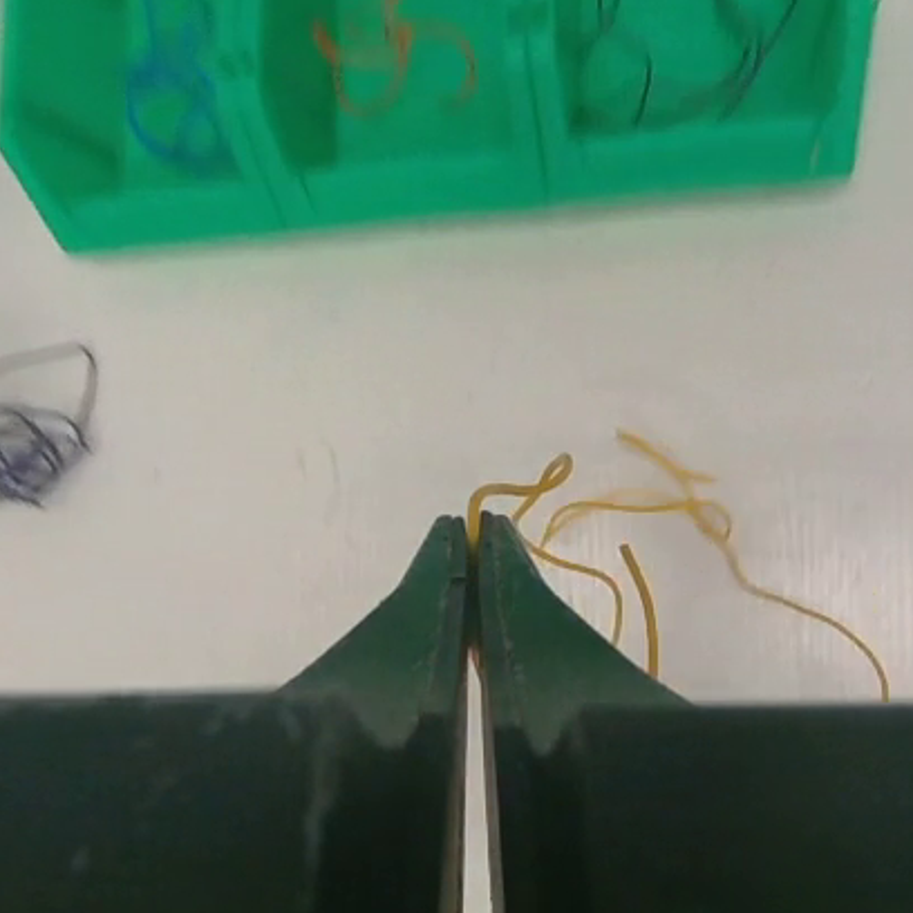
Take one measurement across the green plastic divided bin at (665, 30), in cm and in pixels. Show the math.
Actual size: about 36.1 cm
Opposite edges: (1, 64), (867, 64)
Size in pixels = 867 - 1 = 866 px
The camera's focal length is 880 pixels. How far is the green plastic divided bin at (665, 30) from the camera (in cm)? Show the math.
Depth = focal length * actual size / size in pixels = 880 * 36.1 / 866 = 36.7 cm
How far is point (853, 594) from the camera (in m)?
0.341
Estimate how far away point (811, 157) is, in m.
0.338
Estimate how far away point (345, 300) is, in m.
0.415
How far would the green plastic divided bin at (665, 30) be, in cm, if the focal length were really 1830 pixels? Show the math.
Depth = focal length * actual size / size in pixels = 1830 * 36.1 / 866 = 76.3 cm
